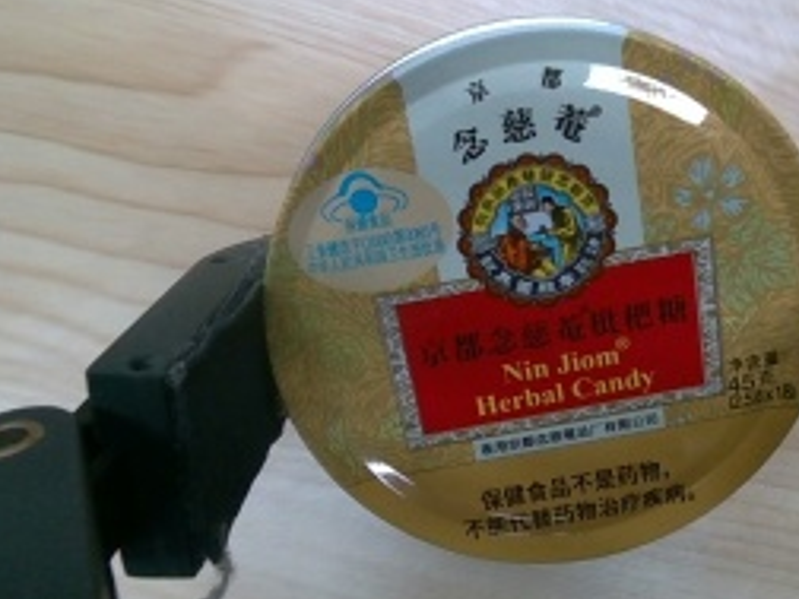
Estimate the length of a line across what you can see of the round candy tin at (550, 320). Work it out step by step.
True size ≈ 6.6 cm
Endpoints: (550, 20), (550, 559)
Size in pixels = 559 − 20 = 539 px
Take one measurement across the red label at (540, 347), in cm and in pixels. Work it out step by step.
True size ≈ 3.5 cm
Endpoints: (410, 372), (700, 318)
Size in pixels = √((700 − 410)² + (372 − 318)²) = 295 px
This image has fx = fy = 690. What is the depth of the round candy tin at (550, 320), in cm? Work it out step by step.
Depth = focal length × true size ÷ size in pixels = 690 × 6.6 ÷ 539 = 8.4 cm
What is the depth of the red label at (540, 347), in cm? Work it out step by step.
Depth = focal length × true size ÷ size in pixels = 690 × 3.5 ÷ 295 = 8.2 cm
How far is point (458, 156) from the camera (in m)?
0.07
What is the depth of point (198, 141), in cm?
13.4
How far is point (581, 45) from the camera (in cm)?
7.3
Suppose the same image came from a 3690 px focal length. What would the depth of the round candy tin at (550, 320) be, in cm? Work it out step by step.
Depth = focal length × true size ÷ size in pixels = 3690 × 6.6 ÷ 539 = 45.2 cm
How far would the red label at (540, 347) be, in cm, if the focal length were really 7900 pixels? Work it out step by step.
Depth = focal length × true size ÷ size in pixels = 7900 × 3.5 ÷ 295 = 93.7 cm
